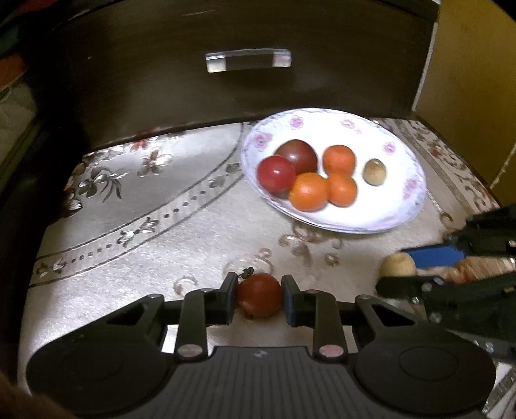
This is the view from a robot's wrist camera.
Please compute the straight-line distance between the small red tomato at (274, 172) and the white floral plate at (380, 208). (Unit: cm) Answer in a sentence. The segment joining the small red tomato at (274, 172) and the white floral plate at (380, 208) has a length of 10.7 centimetres.
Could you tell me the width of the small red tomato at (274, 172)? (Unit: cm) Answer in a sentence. To fit around the small red tomato at (274, 172), the fingers should spread 2.9 centimetres.
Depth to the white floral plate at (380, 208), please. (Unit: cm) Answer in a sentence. Along the camera's viewing axis, the white floral plate at (380, 208) is 20.3 centimetres out.
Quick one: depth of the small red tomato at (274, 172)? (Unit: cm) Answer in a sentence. From the viewpoint of this photo, the small red tomato at (274, 172) is 17.4 centimetres away.
